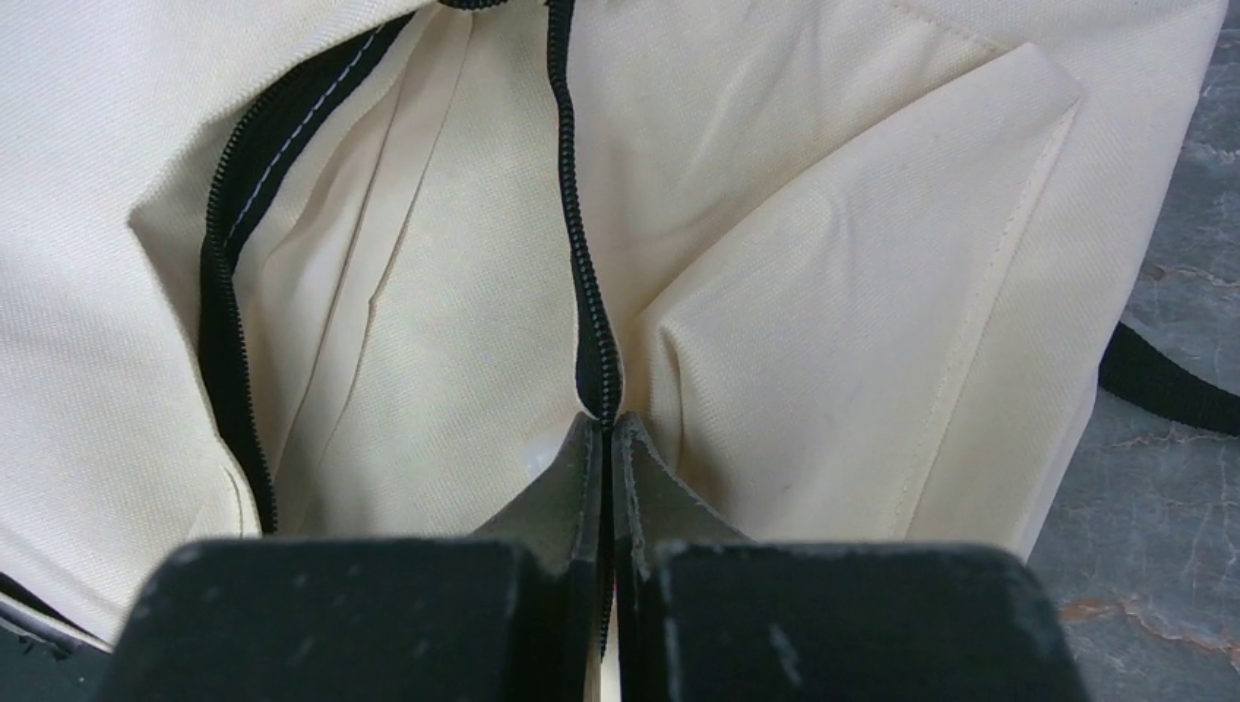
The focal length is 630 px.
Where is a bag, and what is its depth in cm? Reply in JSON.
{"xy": [316, 340], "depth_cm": 18.0}
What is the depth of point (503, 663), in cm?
3.3
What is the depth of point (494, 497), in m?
0.18
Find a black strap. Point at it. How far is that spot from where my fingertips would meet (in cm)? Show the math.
Where the fingertips would meet: at (609, 424), depth ≈ 15.0 cm
Black strap: at (1142, 376), depth ≈ 22.0 cm
Forward = object depth - fingertip depth = 22.0 - 15.0 = 7.0 cm
Right of the fingertips ≈ 18.6 cm
Down from the fingertips ≈ -0.9 cm
Straight-line distance = √(forward² + right² + down²) = √(7.0² + 18.6² + (-0.9)²) = 19.9 cm
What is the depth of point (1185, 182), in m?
0.23
